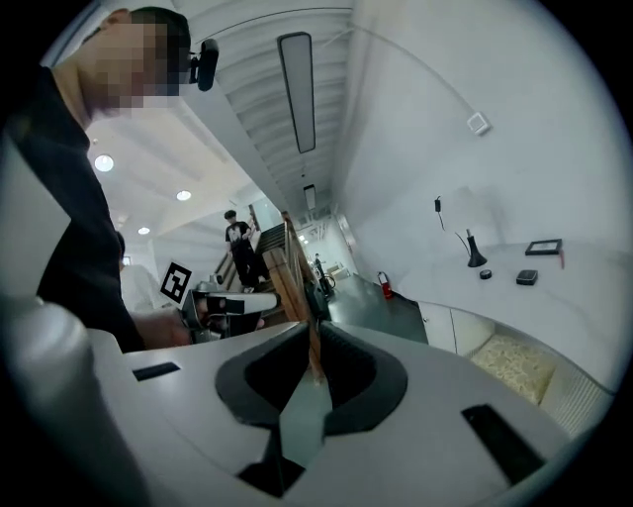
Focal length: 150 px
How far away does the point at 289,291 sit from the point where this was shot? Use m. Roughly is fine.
About 1.21 metres

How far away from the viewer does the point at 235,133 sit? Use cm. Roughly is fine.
About 107 centimetres

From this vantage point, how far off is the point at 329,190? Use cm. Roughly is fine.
About 339 centimetres

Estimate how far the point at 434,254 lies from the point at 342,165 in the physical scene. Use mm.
About 1833 millimetres

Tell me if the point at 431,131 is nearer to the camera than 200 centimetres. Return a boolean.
True

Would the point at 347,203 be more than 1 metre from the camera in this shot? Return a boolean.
True

